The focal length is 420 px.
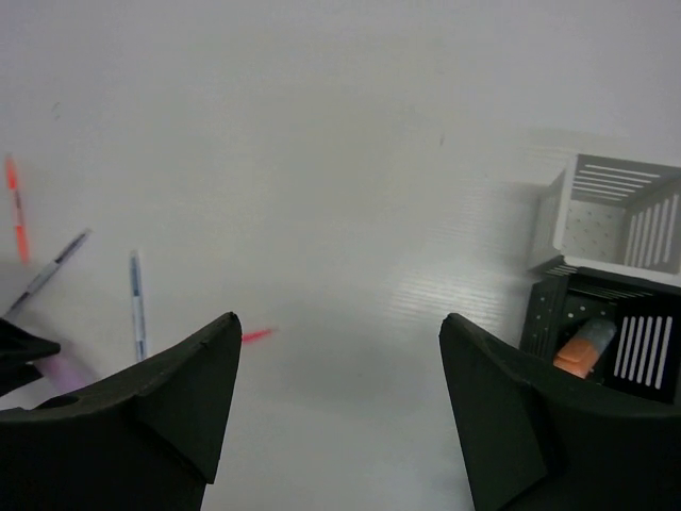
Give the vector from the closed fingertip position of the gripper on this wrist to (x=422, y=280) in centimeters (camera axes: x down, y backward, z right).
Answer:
(-0.3, -25.7, 7.5)

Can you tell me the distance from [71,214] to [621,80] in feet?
2.00

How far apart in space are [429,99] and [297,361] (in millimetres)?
298

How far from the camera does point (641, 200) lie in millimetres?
348

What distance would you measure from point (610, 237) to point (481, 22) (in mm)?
253

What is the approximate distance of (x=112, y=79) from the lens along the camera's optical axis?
1.658 ft

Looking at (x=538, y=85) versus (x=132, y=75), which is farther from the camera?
(x=132, y=75)

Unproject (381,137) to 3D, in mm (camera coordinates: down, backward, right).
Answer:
(-127, -433, 34)

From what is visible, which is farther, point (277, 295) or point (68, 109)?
point (68, 109)

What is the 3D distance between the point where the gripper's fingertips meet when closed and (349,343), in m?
0.27

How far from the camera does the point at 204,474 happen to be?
0.354ft

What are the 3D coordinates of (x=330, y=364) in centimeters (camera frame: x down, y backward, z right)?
(10.2, -41.2, -1.8)

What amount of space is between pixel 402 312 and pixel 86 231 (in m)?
0.38

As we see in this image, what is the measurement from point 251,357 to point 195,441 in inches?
13.21

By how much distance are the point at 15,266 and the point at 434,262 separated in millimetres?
489

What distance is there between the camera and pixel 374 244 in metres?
0.42

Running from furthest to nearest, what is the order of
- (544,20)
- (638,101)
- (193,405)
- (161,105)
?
(161,105) > (544,20) > (638,101) > (193,405)

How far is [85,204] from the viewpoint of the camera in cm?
48.8

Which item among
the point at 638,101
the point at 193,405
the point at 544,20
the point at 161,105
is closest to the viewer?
the point at 193,405

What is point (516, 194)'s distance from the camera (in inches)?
15.78

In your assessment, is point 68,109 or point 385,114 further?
point 68,109

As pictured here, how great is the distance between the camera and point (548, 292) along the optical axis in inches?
12.46

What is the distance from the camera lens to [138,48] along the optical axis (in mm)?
504

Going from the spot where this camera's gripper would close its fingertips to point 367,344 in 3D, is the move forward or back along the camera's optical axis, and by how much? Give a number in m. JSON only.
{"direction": "forward", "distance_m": 0.259}

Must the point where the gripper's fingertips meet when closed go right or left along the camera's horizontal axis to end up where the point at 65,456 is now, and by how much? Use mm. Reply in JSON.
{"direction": "left", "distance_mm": 34}

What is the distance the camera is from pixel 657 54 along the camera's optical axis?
0.39 metres

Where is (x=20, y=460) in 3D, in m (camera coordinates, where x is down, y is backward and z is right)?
(0.024, -0.049, -0.039)
